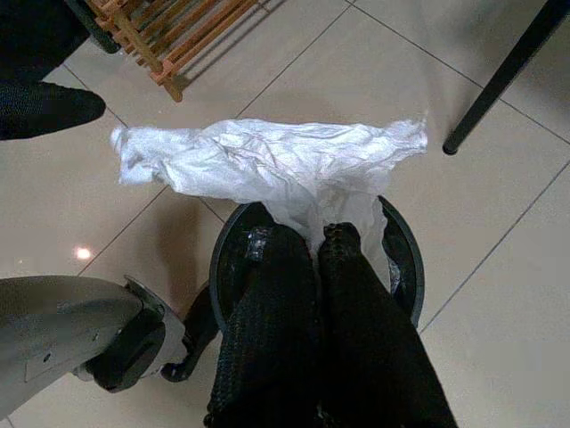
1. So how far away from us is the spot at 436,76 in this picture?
The camera sees the spot at 436,76 at a depth of 28.6 inches.
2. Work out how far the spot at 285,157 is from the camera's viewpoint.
The camera's distance to the spot at 285,157 comes out to 4.0 inches.
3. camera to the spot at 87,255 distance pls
Seen from the camera, the spot at 87,255 lies at a depth of 29.0 inches.
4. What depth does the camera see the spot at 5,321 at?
From the lens, the spot at 5,321 is about 8.6 inches away.
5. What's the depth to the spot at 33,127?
Along the camera's viewing axis, the spot at 33,127 is 6.2 inches out.
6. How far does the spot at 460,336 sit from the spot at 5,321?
The distance from the spot at 5,321 to the spot at 460,336 is 24.9 inches.
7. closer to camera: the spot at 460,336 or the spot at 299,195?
Weighing the spot at 460,336 against the spot at 299,195 for camera distance, the nearer is the spot at 299,195.
